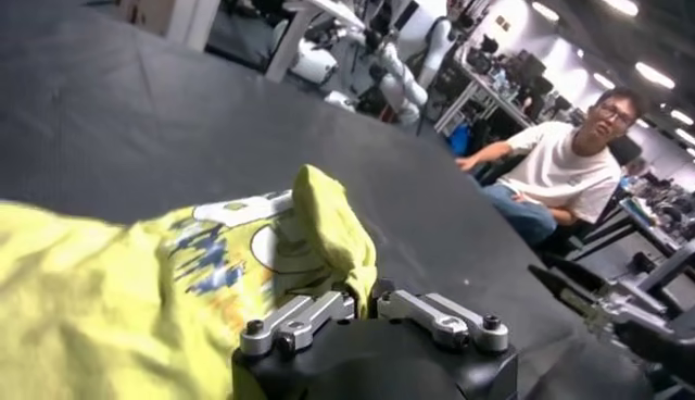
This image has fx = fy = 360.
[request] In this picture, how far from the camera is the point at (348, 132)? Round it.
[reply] 59 centimetres
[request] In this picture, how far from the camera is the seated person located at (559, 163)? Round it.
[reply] 164 centimetres
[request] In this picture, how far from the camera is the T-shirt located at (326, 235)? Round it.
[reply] 25 centimetres
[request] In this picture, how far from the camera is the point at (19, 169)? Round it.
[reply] 24 centimetres
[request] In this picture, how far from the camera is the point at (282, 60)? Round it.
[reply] 150 centimetres
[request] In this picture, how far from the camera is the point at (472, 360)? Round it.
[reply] 15 centimetres
